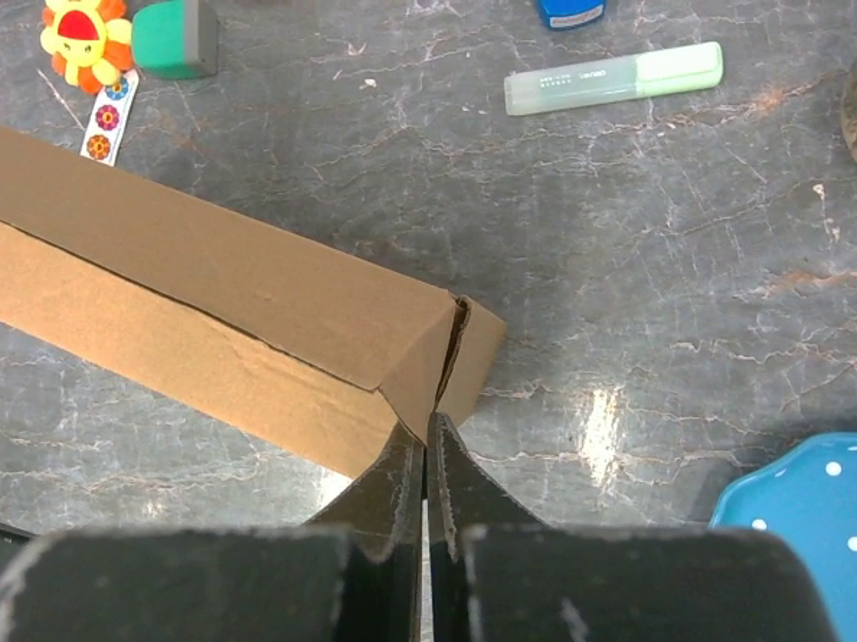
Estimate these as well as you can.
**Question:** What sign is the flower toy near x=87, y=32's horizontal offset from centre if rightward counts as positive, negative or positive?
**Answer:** negative

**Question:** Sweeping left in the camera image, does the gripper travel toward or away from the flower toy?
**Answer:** toward

